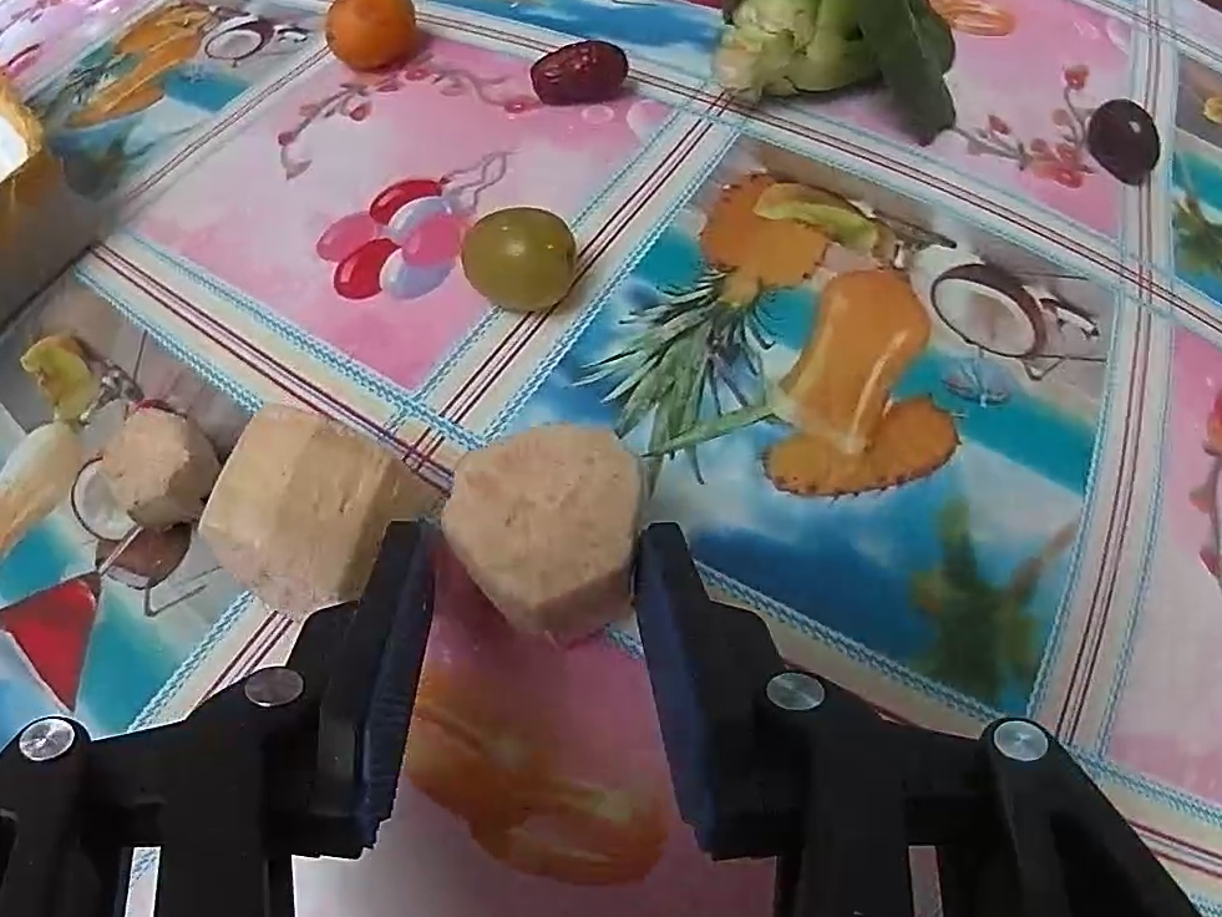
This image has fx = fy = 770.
Of left or right, which half of the picture contains the small orange @ [368, 29]?
A) right
B) left
Answer: B
If you ran a tape measure from the lens to each object, which of the tan cut chunk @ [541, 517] or the round fruit @ [520, 253] would give the larger reading?
A) the round fruit
B) the tan cut chunk
Answer: A
Which side edge of the image, left or right, would the small orange @ [368, 29] reach if pushed sideways along the longest route out?
A) right
B) left
Answer: A
Rebuilding this photo as paper cutout layers, should the tan cut chunk be placed in front of the small orange @ [368, 29]?
A) no
B) yes
Answer: B
